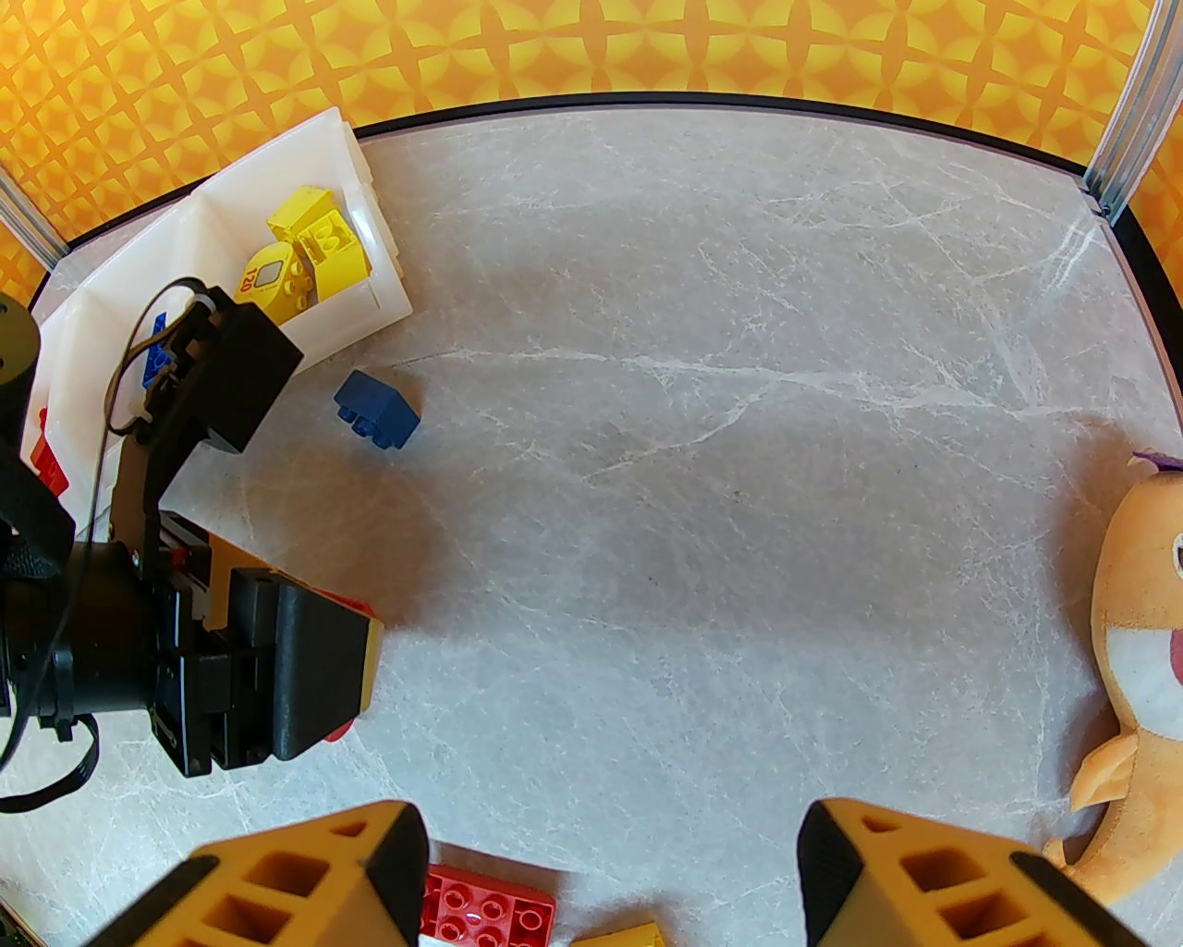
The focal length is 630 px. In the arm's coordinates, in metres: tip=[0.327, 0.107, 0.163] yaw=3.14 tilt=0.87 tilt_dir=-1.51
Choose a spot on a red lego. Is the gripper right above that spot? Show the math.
Red lego: at (486, 905)
Spot straight below the gripper: (635, 776)
Gap right in the picture ≈ -0.060 m
Gap up in the picture ≈ -0.057 m
Picture right, in the arm's axes = (cos(yaw), sin(yaw)) = (cos(3.14), sin(3.14)) = (-1.000, 0.002)
Picture up, in the arm's axes = (-sin(yaw), cos(yaw)) = (-0.002, -1.000)
Move = gap right · picture right + gap up · picture up = -0.060 · (-1.000, 0.002) + (-0.057) · (-0.002, -1.000) = (0.060, 0.057) m
Goal = tip + move = (0.327, 0.107) + (0.060, 0.057) = (0.387, 0.164) m
Length of the move = √(0.060² + 0.057²) = 0.083 m
Lined up (within 0.02 m)? 0.083 ≥ 0.02, so no
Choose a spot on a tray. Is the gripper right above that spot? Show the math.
Tray: at (347, 324)
Spot straight below the gripper: (635, 776)
Gap right in the picture ≈ -0.144 m
Gap up in the picture ≈ 0.215 m
Picture right, in the arm's axes = (cos(yaw), sin(yaw)) = (cos(3.14), sin(3.14)) = (-1.000, 0.002)
Picture up, in the arm's axes = (-sin(yaw), cos(yaw)) = (-0.002, -1.000)
Move = gap right · picture right + gap up · picture up = -0.144 · (-1.000, 0.002) + 0.215 · (-0.002, -1.000) = (0.144, -0.215) m
Goal = tip + move = (0.327, 0.107) + (0.144, -0.215) = (0.471, -0.108) m
Length of the move = √(0.144² + (-0.215)²) = 0.259 m
Lined up (within 0.02 m)? 0.259 ≥ 0.02, so no
